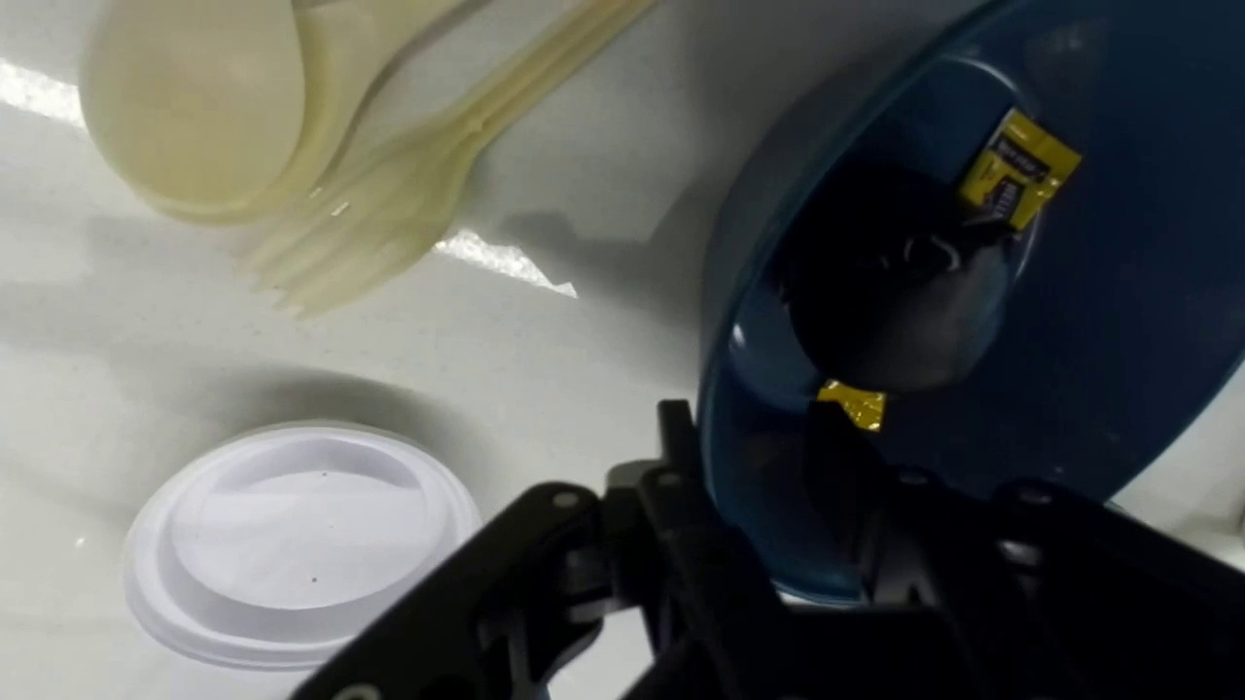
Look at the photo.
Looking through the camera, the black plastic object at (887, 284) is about 14.1 centimetres away.
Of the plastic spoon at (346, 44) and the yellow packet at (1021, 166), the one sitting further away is the yellow packet.
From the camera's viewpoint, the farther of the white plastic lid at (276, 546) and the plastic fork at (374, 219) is the white plastic lid.
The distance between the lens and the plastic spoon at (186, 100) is 14.1 centimetres.
